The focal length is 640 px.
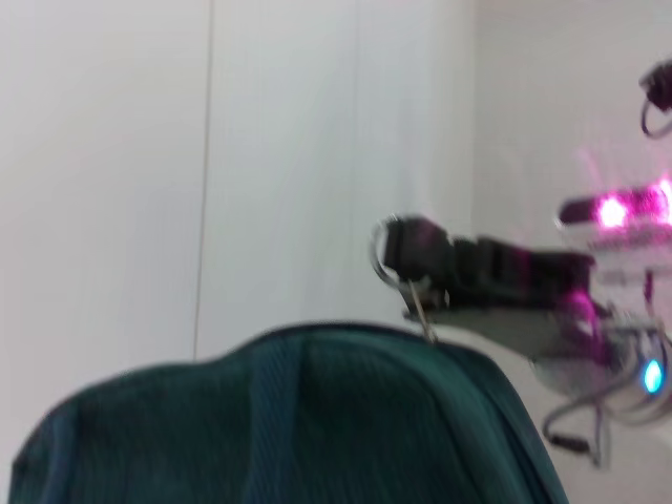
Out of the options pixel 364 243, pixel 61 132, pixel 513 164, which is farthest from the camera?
pixel 513 164

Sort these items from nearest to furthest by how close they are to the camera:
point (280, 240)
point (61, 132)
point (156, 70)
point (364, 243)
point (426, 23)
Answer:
1. point (61, 132)
2. point (156, 70)
3. point (280, 240)
4. point (364, 243)
5. point (426, 23)

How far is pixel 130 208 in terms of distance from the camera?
23.19 inches

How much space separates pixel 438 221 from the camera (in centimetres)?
142.8

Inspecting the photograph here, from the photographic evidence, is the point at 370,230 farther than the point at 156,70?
Yes

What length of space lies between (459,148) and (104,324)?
1198mm

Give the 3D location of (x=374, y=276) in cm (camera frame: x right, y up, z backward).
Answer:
(7.7, -3.6, -109.1)

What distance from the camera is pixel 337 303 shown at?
3.175 feet

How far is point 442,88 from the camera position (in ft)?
4.809

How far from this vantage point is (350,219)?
1.009 meters

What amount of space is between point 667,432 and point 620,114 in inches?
30.05

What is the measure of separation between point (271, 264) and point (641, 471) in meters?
1.139

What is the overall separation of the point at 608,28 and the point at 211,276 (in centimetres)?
139.8

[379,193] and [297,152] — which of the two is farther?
[379,193]

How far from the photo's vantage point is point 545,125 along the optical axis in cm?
166.8

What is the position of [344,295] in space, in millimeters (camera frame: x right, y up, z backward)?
(25, -63, -991)

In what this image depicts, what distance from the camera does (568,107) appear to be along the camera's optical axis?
1.652 metres

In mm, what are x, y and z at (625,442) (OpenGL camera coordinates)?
(685, -434, -1494)

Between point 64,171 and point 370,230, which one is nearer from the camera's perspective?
point 64,171

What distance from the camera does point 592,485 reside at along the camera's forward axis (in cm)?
150.9

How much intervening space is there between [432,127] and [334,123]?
1.582 feet

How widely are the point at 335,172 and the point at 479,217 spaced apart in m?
0.836

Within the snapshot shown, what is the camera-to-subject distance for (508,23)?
1747 millimetres
